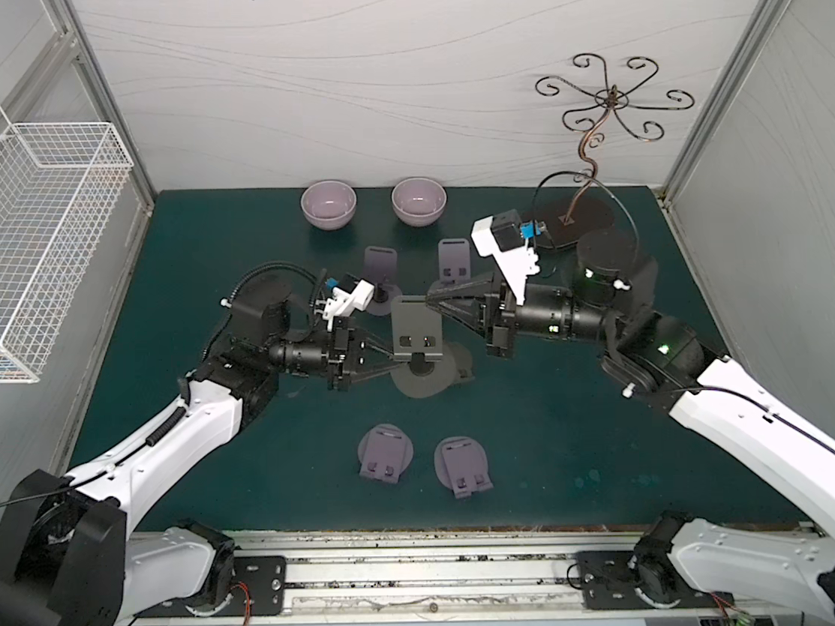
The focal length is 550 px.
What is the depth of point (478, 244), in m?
0.553
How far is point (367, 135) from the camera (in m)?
1.140
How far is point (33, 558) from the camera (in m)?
0.438
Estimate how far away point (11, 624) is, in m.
0.411
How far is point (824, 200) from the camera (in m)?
0.846
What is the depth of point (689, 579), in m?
0.629
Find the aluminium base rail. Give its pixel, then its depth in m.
(337, 579), 0.764 m
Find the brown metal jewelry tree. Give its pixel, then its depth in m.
(572, 219), 1.166 m
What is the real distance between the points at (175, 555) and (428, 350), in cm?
34.6
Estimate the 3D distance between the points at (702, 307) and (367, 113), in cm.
76.1
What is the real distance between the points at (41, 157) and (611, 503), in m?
0.988
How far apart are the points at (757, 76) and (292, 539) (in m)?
1.118
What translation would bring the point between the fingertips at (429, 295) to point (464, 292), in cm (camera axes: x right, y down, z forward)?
3.6, -0.6, -3.3
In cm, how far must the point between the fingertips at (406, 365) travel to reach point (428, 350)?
6.5
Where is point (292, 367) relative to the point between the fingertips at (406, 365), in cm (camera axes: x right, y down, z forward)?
-14.1, -0.3, -2.7
